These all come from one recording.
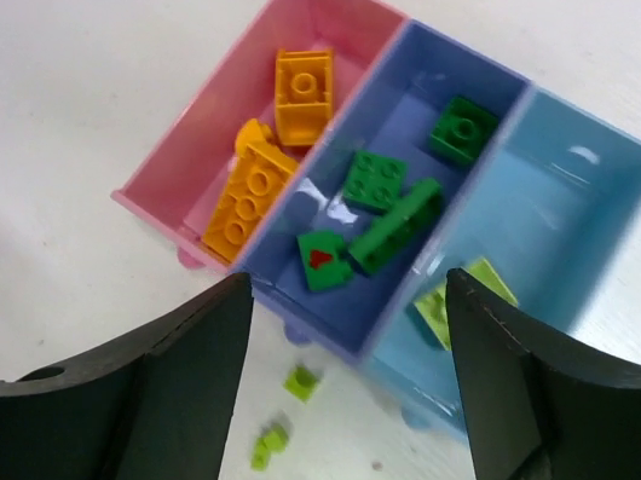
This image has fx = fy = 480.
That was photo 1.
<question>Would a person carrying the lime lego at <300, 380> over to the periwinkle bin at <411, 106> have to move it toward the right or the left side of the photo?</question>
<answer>Right.</answer>
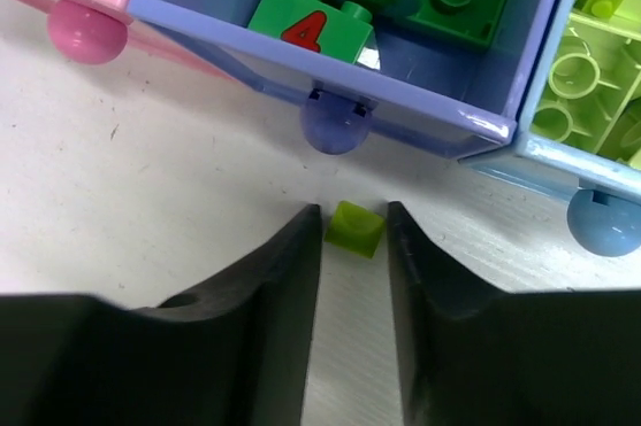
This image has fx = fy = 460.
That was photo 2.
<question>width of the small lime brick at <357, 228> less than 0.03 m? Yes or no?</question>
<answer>Yes.</answer>
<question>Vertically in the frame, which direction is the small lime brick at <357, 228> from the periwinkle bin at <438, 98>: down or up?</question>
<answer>Down.</answer>
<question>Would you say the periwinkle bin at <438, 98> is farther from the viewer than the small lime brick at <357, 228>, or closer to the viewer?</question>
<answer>Closer.</answer>
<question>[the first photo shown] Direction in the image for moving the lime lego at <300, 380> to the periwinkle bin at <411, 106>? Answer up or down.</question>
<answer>Up.</answer>
